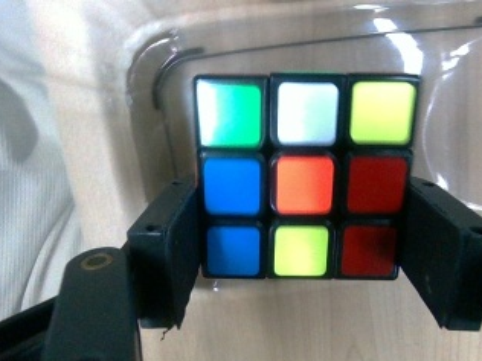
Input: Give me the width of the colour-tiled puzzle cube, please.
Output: 5.6 cm
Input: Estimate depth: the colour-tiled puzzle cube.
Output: 8.6 cm
